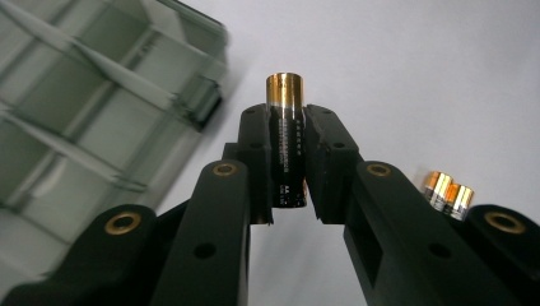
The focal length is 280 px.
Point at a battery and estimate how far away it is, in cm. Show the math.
Location: (284, 83)
Edges: (283, 73), (288, 206)
Size in the image = √((288 − 283)² + (206 − 73)²) = 133 px
Actual size ≈ 5.3 cm
Distance = focal length × actual size ÷ size in the image = 280 × 5.3 ÷ 133 = 11.2 cm
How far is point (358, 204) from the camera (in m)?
0.081
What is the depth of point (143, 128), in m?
0.175
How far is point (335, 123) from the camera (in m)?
0.098
